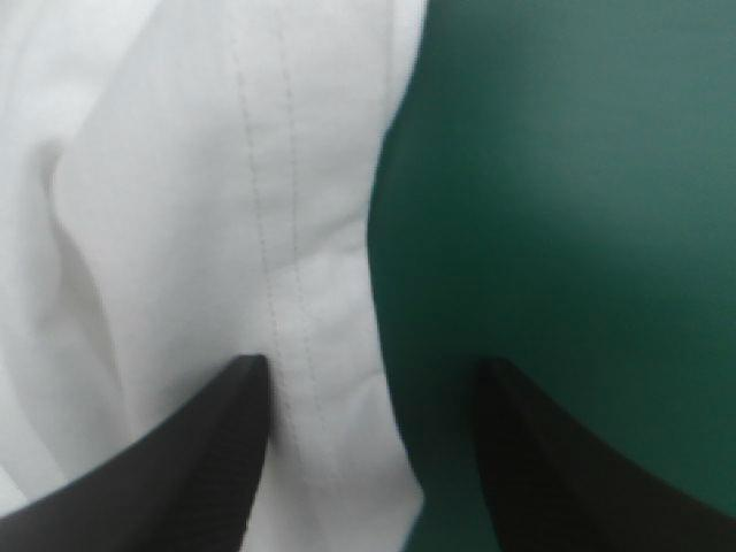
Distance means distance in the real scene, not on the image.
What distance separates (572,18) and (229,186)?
6.5 centimetres

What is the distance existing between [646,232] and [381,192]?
4.9 cm

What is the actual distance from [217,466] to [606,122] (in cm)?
8.6

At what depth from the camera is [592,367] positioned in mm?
115

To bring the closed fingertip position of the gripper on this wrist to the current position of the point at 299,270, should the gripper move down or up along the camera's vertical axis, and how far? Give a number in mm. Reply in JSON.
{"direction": "up", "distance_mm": 28}

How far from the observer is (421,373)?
121 millimetres

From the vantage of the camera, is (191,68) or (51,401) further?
(51,401)

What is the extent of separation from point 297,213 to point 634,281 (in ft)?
0.213

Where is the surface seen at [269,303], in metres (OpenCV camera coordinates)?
(-0.019, 0.011, 0.111)

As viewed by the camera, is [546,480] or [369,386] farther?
[369,386]

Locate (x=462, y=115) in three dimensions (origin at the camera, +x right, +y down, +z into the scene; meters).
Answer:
(0.017, -0.024, 0.102)

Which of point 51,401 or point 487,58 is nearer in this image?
point 487,58

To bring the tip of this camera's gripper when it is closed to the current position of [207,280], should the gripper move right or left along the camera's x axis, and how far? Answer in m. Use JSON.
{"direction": "left", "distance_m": 0.032}

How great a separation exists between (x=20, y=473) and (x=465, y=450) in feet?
0.343

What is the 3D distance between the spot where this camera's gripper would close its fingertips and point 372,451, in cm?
1.2

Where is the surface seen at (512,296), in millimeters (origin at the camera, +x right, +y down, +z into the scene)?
(29, 9, 112)

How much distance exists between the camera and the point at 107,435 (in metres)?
0.133

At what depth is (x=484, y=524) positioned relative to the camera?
0.435 ft

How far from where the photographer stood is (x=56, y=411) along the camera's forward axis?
130mm

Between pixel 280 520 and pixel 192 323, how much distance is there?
53 millimetres

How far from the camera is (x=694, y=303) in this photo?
0.355 ft

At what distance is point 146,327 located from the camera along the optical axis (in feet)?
0.371

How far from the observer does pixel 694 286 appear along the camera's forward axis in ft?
0.352

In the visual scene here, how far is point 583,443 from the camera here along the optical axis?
86mm

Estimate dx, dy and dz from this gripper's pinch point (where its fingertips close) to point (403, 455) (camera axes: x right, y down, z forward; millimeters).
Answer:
(7, 13, 3)
